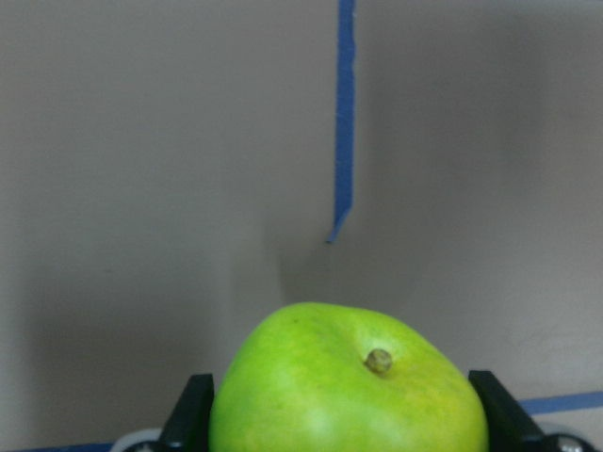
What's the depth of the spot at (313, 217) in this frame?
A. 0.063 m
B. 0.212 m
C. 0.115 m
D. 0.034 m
B
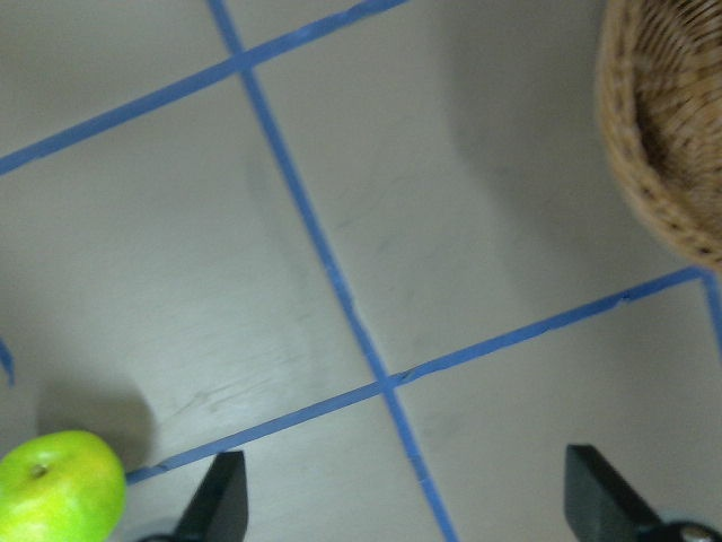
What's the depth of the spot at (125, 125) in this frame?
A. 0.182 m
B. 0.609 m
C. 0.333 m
C
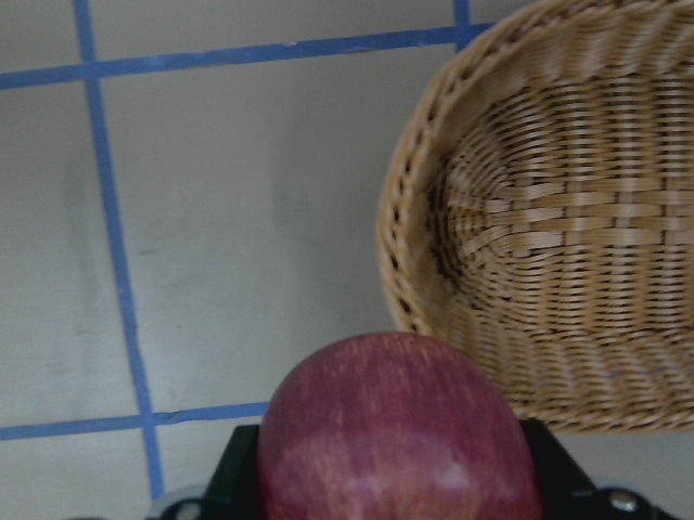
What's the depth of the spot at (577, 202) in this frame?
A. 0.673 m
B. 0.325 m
B
